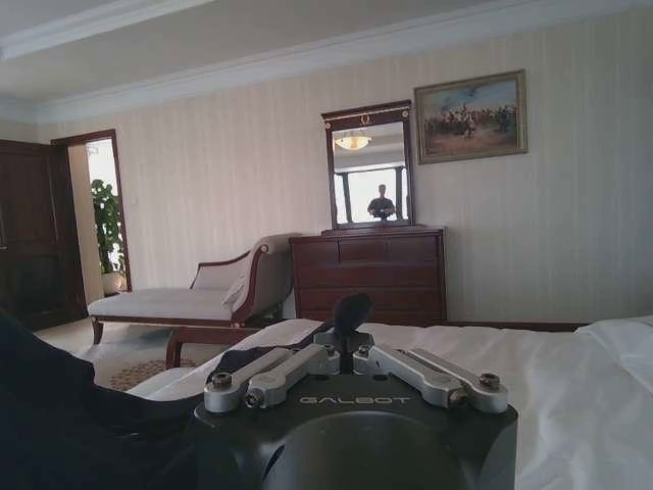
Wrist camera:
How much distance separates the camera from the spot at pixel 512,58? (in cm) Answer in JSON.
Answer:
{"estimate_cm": 293.4}
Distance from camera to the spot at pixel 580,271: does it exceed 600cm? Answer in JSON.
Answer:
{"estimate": false}
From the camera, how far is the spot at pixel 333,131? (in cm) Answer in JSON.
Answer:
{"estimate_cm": 338.3}
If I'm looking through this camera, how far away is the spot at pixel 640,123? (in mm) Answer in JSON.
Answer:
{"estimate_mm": 2723}
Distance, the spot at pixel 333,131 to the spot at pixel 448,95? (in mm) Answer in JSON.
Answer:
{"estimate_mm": 957}
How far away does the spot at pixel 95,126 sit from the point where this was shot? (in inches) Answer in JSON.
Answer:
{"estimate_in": 167.9}
